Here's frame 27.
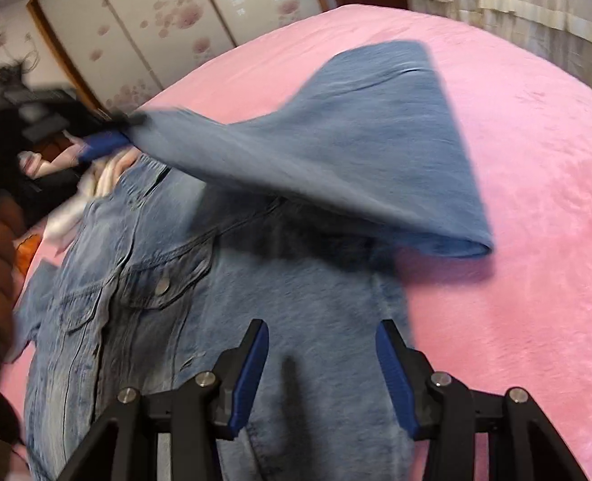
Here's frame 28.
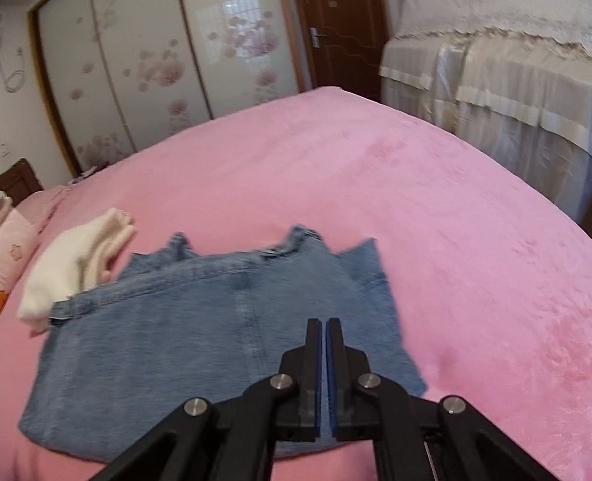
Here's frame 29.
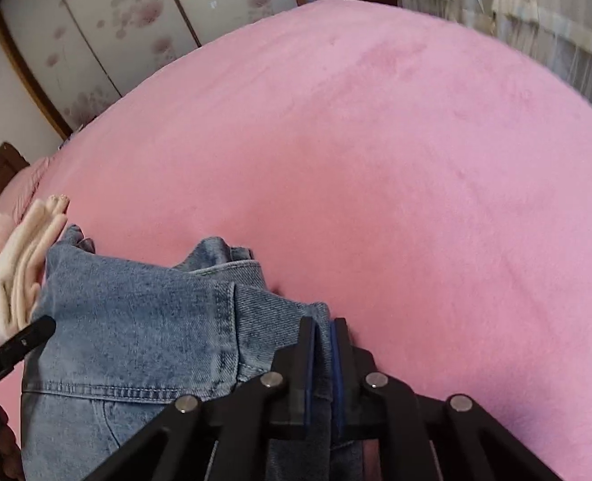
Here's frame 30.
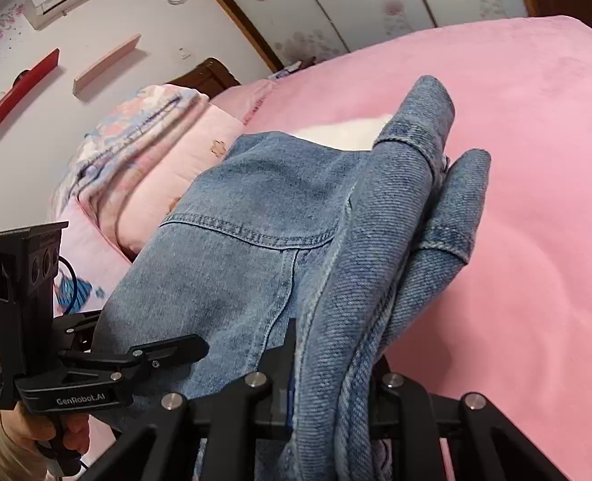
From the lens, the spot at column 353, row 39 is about 164.4 centimetres away.
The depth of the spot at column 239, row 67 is 186.7 centimetres.
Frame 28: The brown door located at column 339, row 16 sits 198.8 centimetres from the camera.
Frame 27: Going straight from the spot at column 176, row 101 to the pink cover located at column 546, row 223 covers 98.5 centimetres.
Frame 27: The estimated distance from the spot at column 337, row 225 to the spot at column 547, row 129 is 21.5 centimetres.
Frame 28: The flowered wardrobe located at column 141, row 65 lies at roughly 152.7 centimetres from the camera.
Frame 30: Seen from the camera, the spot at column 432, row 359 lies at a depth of 22.8 centimetres.
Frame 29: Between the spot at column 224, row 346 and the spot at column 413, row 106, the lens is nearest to the spot at column 224, row 346.
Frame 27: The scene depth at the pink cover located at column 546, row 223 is 12.0 centimetres.
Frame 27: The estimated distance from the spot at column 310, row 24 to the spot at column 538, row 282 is 112.9 centimetres.
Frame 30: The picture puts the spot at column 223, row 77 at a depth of 156.9 centimetres.
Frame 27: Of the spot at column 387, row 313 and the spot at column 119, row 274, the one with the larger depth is the spot at column 119, row 274.
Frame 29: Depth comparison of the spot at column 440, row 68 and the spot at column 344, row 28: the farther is the spot at column 344, row 28.
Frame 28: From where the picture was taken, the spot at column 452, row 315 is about 23.4 centimetres away.
